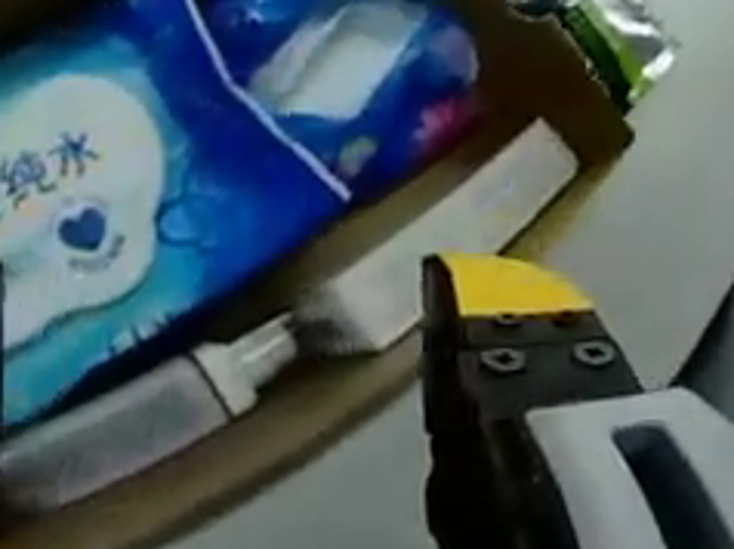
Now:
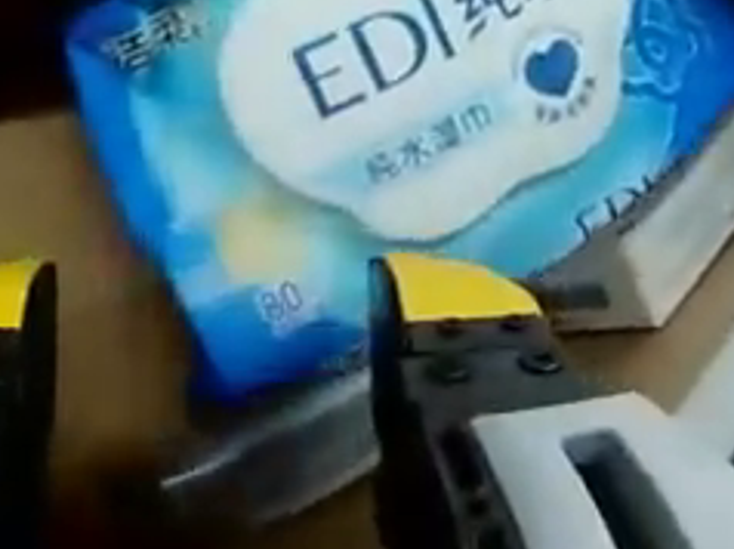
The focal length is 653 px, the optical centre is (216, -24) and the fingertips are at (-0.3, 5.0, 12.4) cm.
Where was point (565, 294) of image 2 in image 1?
[307, 325]
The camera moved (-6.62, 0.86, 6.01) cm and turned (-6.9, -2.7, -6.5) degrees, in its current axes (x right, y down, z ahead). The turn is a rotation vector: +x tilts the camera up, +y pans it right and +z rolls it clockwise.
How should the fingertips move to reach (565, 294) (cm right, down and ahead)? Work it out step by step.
In image 1: (307, 325)
Lens distortion: too large to triangulate
Depth by eye ≈ 14.4 cm
Right of the camera ≈ 9.5 cm
Down from the camera ≈ 8.7 cm
Offset = (right, down, depth) − fingertips = (9.5, 8.7, 14.4) − (-0.3, 5.0, 12.4) = (9.8, 3.7, 2.0) cm
Between the fingers? no
